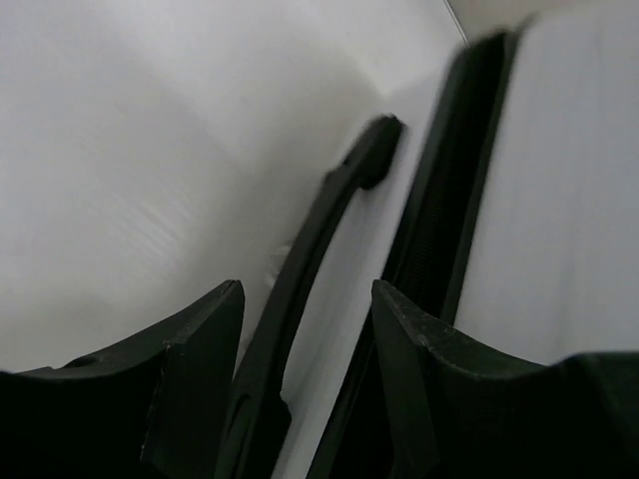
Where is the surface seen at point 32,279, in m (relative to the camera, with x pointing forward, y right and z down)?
(0.177, -0.133, 0.016)

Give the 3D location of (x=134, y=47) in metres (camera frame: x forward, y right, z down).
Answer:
(0.215, -0.105, -0.110)

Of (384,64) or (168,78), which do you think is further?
(384,64)

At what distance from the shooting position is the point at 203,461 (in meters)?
0.099

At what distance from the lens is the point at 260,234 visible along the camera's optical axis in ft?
0.844

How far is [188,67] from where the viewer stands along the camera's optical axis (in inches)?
9.24

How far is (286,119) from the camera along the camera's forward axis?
0.914 ft

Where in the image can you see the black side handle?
[328,214]

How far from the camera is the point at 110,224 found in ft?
0.657

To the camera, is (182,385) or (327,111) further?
(327,111)

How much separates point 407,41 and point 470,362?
386mm

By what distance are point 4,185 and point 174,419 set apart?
0.159m

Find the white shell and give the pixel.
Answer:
[570, 200]

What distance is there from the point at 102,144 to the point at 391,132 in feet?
0.517

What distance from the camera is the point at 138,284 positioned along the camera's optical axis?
206 millimetres

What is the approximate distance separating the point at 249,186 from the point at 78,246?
0.105 meters

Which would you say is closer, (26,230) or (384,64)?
(26,230)

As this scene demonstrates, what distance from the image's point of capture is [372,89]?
1.121 feet

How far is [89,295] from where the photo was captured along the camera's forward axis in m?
0.191
